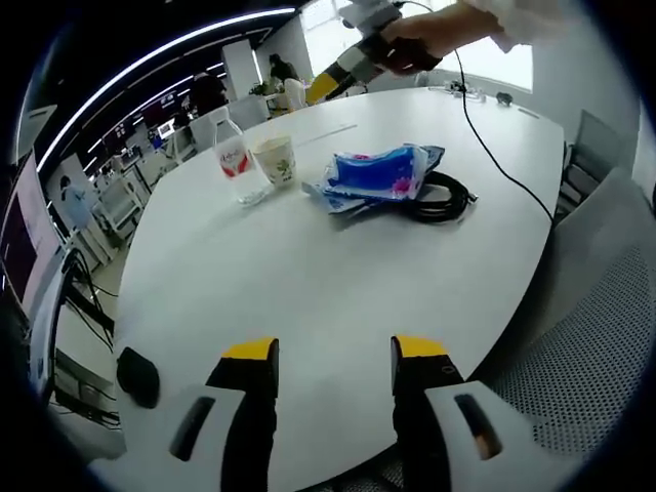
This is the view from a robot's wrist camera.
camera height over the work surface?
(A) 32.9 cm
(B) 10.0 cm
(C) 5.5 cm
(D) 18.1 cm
D
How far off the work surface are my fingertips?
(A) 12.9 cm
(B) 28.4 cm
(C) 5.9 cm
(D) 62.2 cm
C
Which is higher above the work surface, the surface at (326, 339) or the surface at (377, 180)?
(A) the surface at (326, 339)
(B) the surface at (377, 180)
B
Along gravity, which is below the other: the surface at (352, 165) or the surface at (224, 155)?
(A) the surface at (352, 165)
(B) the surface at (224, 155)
A
